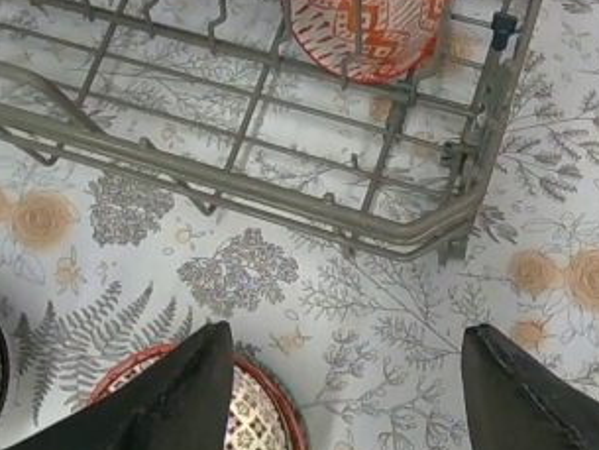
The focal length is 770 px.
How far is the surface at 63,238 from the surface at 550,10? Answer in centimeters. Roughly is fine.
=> 36
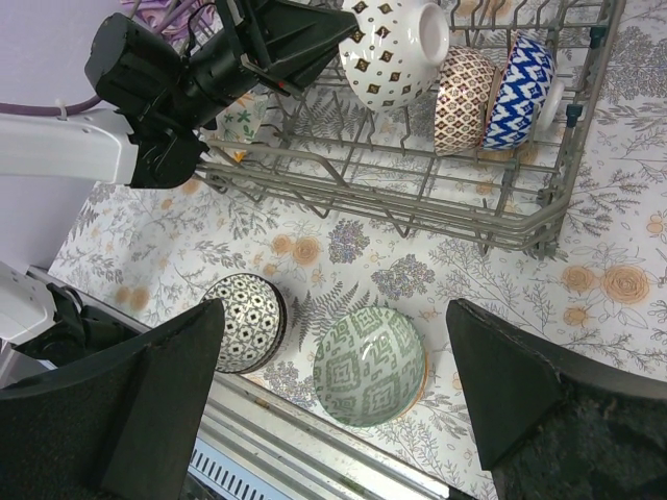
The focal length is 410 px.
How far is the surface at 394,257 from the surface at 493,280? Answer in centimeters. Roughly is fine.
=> 12
